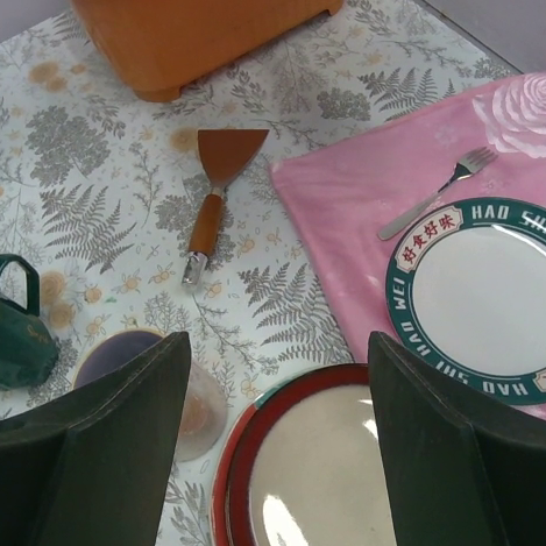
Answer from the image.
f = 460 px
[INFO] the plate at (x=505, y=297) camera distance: 0.415m
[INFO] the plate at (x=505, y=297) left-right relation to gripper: right
